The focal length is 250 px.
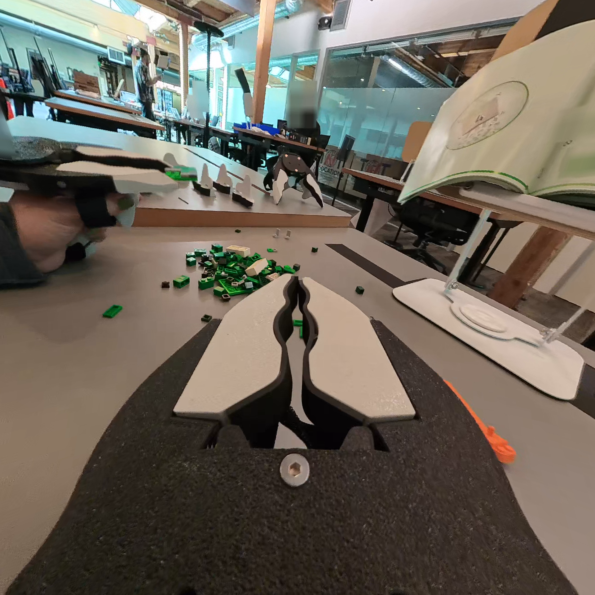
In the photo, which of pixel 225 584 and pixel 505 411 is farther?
pixel 505 411

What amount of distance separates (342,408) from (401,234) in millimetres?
3923

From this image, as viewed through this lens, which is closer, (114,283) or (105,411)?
(105,411)

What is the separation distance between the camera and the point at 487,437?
0.191m

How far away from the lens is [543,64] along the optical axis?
272mm

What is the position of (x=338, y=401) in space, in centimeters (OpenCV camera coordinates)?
(1.1, 2.8, 6.6)

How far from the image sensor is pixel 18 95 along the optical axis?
1.905 meters

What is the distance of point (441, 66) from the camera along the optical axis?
11.195 ft

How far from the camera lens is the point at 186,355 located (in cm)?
7.9

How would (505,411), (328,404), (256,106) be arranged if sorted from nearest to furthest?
1. (328,404)
2. (505,411)
3. (256,106)

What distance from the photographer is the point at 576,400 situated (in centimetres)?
26.6

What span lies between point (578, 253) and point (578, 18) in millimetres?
3445

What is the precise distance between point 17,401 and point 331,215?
2.000ft

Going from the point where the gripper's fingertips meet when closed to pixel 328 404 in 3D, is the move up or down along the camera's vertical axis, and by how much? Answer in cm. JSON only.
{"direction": "down", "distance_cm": 3.9}

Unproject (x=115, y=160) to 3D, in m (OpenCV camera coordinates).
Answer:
(-0.186, -0.141, 0.256)

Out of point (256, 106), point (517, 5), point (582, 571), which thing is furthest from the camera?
point (256, 106)

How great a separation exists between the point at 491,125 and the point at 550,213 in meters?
0.119

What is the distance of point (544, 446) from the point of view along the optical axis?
8.12 inches

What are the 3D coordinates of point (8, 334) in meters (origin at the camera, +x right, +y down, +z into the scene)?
(-0.219, 0.028, 0.189)

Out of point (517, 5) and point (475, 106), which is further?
point (517, 5)

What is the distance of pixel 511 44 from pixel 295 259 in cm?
39.3

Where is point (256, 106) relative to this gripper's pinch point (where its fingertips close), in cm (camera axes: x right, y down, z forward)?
(-73.7, -344.5, 437.1)

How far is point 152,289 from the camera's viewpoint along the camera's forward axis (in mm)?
273

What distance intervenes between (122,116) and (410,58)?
4063 millimetres

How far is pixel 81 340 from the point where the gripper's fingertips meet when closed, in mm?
186

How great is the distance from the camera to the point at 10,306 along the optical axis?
0.213 m

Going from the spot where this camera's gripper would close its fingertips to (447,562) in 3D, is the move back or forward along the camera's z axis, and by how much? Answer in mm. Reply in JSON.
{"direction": "back", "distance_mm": 104}
